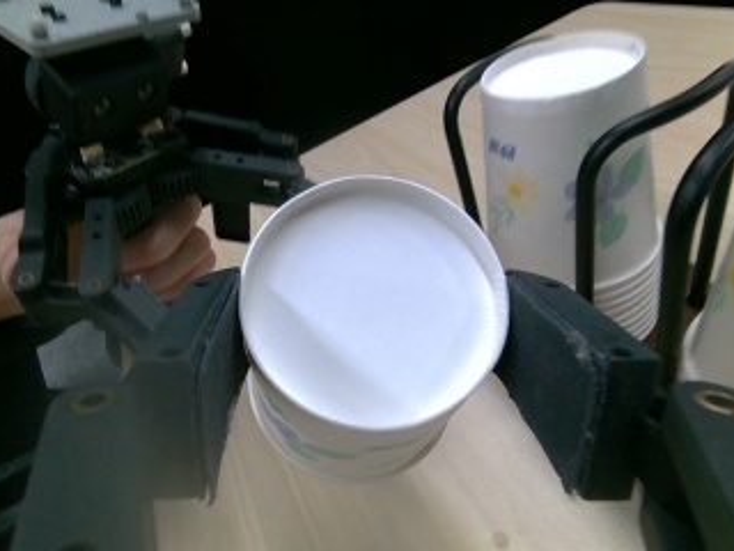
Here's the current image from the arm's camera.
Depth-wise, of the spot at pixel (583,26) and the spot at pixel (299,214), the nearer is the spot at pixel (299,214).
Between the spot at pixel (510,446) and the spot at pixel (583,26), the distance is 485 millimeters.
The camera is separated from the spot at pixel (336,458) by 103 millimeters.
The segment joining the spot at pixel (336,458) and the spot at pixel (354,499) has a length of 139 millimeters.
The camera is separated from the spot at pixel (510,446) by 226 millimeters.
